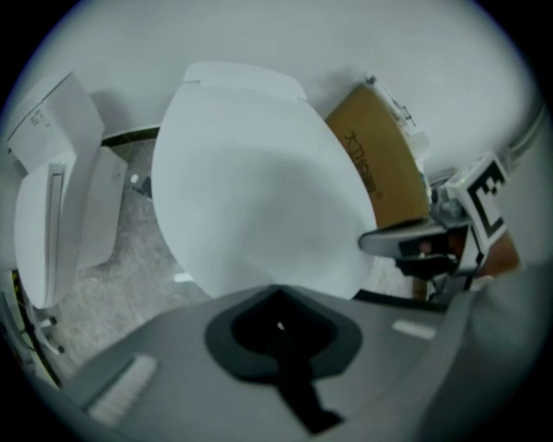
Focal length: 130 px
Which is farther away in this picture, the point at (169,273) or the point at (378,288)?
The point at (378,288).
Which has the larger distance to the camera, the point at (381,290) or the point at (370,134)?
The point at (381,290).
Which is farther from the spot the photo was taken from, the point at (365,169) or the point at (340,137)?
The point at (340,137).
what is distance of the point at (394,249) to the camera
No need to be exact. Spell it out.
Twelve centimetres.
Roughly how far is the point at (169,273) from the point at (370,134) in the actual scene? No need to be exact. Spell it out.
One hundred fifteen centimetres.
What's the spatial distance between the point at (340,137) and the point at (378,288)? No need to be exact. Spell it out.
One hundred fifty-three centimetres.
